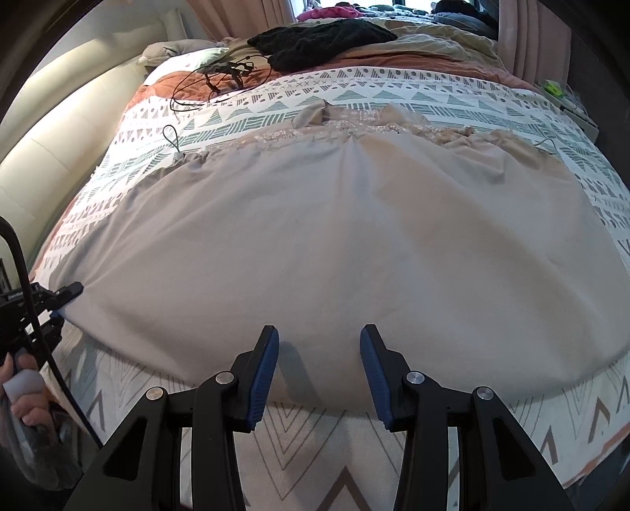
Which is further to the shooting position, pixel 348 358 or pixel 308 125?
pixel 308 125

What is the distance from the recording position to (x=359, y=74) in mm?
491

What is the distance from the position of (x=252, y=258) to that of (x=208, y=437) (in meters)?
0.141

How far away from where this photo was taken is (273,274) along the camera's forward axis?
16.7 centimetres

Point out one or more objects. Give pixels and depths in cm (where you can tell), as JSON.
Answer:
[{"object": "black knit garment", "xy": [323, 39]}, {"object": "patterned bedspread", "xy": [394, 98], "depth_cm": 39.1}, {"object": "cream padded headboard", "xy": [51, 149]}, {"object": "large beige skirt", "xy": [323, 236], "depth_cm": 17.8}]

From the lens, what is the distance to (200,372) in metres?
0.147

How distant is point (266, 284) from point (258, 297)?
1.1 cm

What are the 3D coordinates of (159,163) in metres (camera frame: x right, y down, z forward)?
(-0.329, -0.222, 0.387)

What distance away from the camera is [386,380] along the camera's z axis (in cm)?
8.0

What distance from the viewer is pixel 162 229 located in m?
0.216

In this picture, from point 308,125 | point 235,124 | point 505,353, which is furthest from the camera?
point 235,124

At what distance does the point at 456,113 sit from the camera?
340 mm

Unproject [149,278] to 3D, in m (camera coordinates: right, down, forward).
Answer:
(-0.153, 0.007, 0.181)

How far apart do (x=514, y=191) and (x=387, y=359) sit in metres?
0.226

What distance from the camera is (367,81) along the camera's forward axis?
47.1cm

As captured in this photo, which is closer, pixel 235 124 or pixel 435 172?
pixel 435 172

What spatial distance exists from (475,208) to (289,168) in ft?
0.611

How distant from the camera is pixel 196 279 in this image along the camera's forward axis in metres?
0.174
